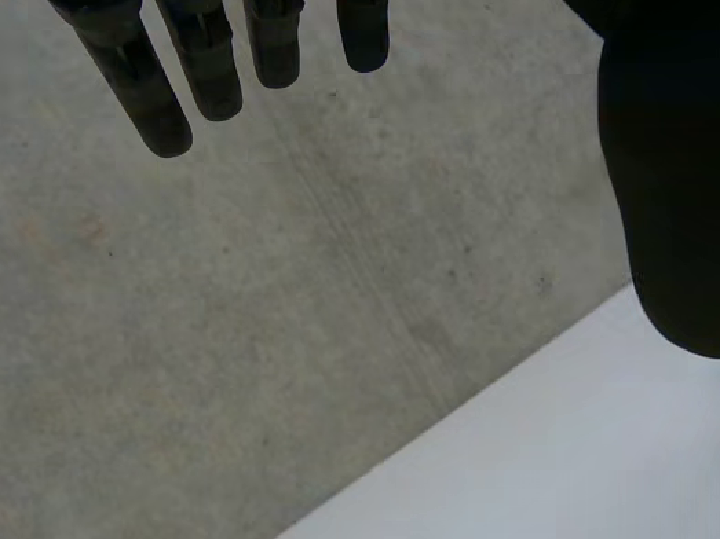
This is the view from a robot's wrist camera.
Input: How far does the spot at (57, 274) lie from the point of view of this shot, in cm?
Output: 59.5 centimetres
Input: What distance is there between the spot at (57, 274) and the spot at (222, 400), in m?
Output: 0.226 metres
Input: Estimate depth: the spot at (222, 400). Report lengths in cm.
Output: 62.5 centimetres
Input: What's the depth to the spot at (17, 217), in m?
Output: 0.591 metres
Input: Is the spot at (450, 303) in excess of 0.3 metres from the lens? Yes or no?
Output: Yes
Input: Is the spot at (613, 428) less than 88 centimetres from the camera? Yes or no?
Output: Yes
